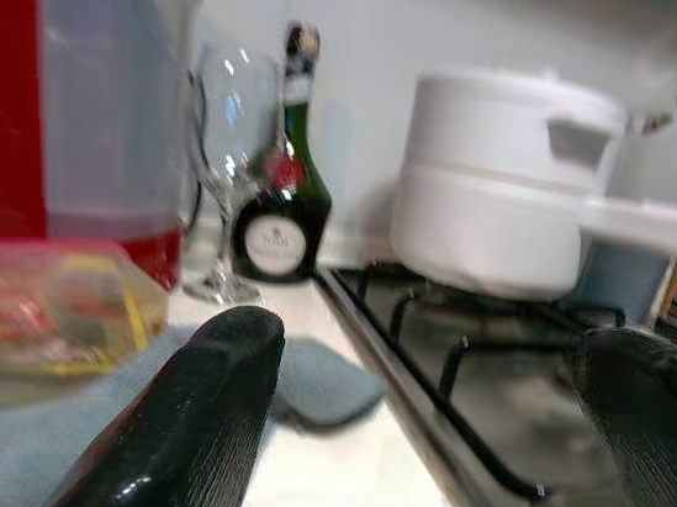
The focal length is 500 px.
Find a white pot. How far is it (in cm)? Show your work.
Position in the image: (500, 123)
Edge pixels: (413, 109), (619, 142)
Apparent span = √((619 - 413)² + (142 - 109)²) = 209 px
Actual span ≈ 18.0 cm
Distance = focal length · actual span / apparent span = 500 · 18.0 / 209 = 43.1 cm
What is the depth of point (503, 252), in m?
0.419
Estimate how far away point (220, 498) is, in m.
0.070
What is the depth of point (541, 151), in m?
0.400
